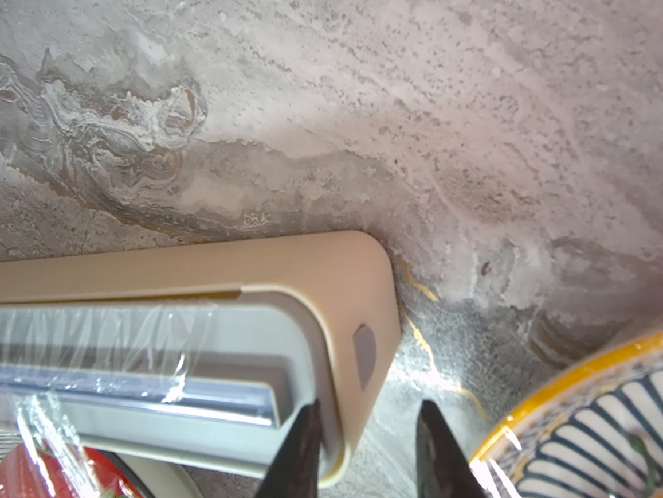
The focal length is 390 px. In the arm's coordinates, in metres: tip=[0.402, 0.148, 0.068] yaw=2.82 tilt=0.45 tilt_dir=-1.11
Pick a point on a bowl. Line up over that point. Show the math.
Bowl: pixel (648, 345)
Going straight down, the gripper lands at: (414, 323)
Offset right in the image ≈ 0.063 m
Offset up in the image ≈ 0.021 m (measured parallel to the ground, though from here the point appears below the landing spot)
Image right, in the arm's axes = (cos(yaw), sin(yaw)) = (cos(2.82), sin(2.82)) = (-0.949, 0.316)
Image up, in the arm's axes = (-sin(yaw), cos(yaw)) = (-0.316, -0.949)
Move = offset right · image right + offset up · image up = 0.063 · (-0.949, 0.316) + 0.021 · (-0.316, -0.949) = (-0.066, 0.000) m
Target = tip + move = (0.402, 0.148) + (-0.066, 0.000) = (0.336, 0.148) m
Distance to move = √((-0.066)² + 0.000²) = 0.066 m
Lined up already (within 0.02 m)? 0.066 ≥ 0.02, so no
